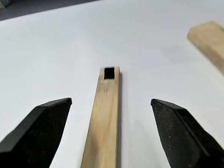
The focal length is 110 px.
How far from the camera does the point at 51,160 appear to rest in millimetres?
67

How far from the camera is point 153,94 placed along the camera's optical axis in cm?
13.7

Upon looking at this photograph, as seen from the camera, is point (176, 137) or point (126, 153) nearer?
point (176, 137)

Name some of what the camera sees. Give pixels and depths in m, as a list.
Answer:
- small crossbar (104, 117): 0.112 m

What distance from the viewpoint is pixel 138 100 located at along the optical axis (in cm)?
13.4

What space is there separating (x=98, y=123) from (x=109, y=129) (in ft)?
0.044

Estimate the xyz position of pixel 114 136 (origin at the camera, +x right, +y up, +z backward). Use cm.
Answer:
(0.2, -4.7, -9.9)

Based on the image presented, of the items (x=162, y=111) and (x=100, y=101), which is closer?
(x=162, y=111)

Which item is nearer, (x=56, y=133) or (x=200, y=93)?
(x=56, y=133)

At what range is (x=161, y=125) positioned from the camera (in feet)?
0.262

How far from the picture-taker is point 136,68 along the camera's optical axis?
0.170 m

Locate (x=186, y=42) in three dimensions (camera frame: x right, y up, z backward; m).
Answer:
(0.121, 0.068, -0.191)

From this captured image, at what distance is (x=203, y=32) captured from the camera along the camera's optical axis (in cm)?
16.6

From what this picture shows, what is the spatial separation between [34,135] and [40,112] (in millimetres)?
12

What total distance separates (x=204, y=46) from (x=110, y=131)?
0.543ft

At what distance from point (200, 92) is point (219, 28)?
4.24 inches

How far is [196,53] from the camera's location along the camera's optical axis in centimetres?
16.9

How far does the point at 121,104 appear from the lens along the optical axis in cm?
13.5
